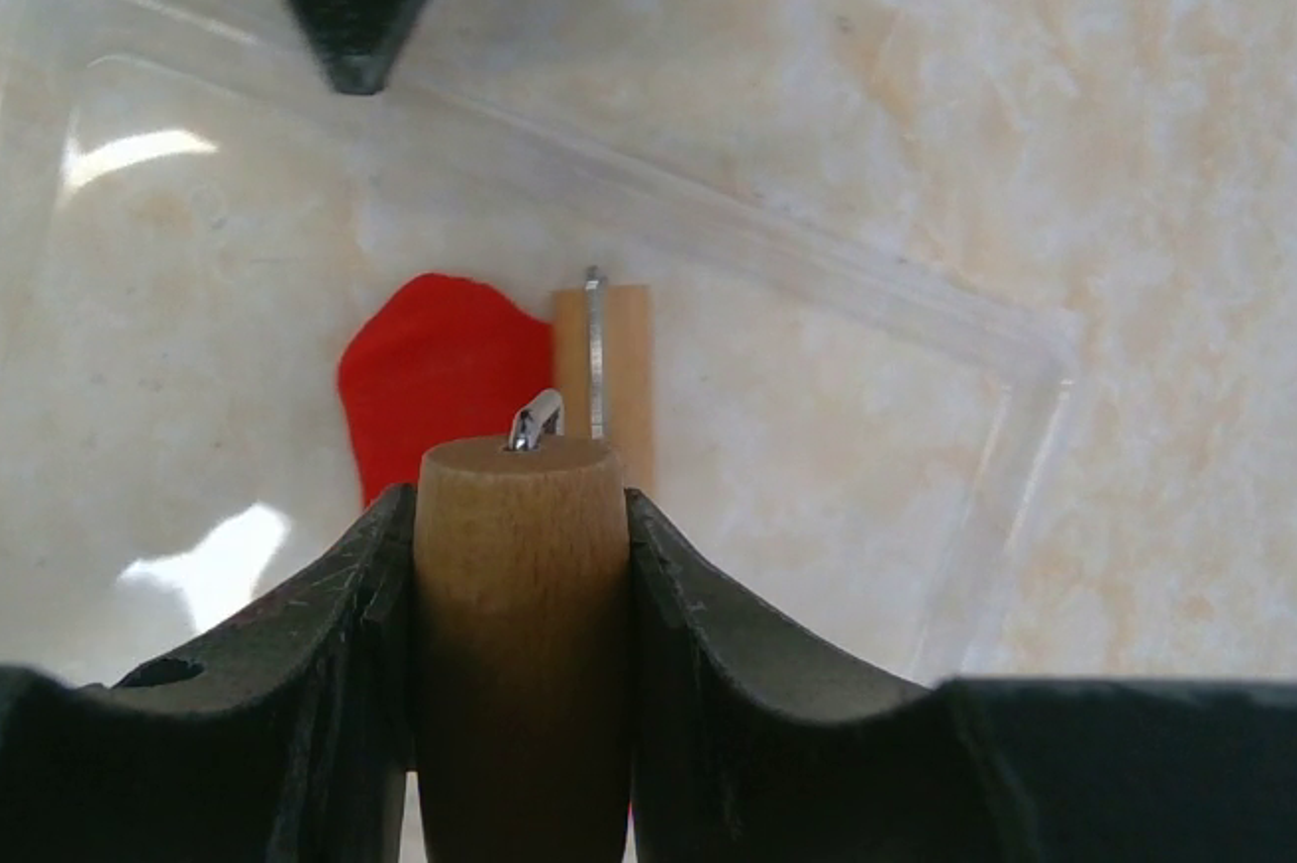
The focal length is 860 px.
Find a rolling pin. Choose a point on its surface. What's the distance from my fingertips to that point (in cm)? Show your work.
Where the fingertips would meet: pixel (522, 512), depth ≈ 14.9 cm
Rolling pin: pixel (523, 616), depth ≈ 10.4 cm
Forward = object depth - fingertip depth = 10.4 - 14.9 = -4.5 cm
Right of the fingertips ≈ 0.1 cm
Down from the fingertips ≈ 0.7 cm
Total distance = √(forward² + right² + down²) = √((-4.5)² + 0.1² + 0.7²) = 4.6 cm
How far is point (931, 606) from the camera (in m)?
0.352
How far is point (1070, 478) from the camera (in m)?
0.365
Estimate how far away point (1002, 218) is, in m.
0.330
